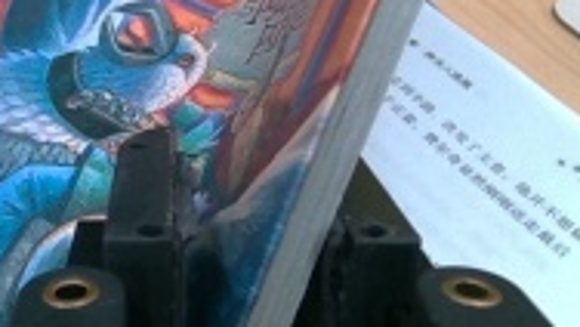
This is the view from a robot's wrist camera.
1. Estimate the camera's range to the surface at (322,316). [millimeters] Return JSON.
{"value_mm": 82}
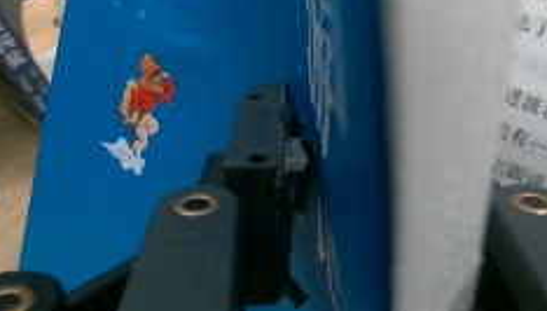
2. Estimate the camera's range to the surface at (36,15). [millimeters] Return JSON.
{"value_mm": 509}
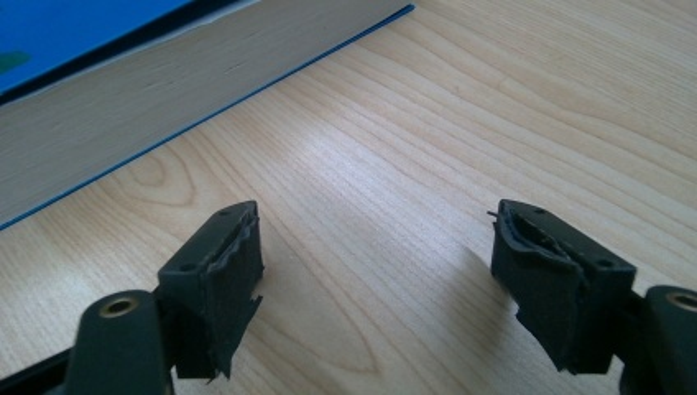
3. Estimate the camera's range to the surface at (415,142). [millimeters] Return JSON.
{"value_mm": 130}
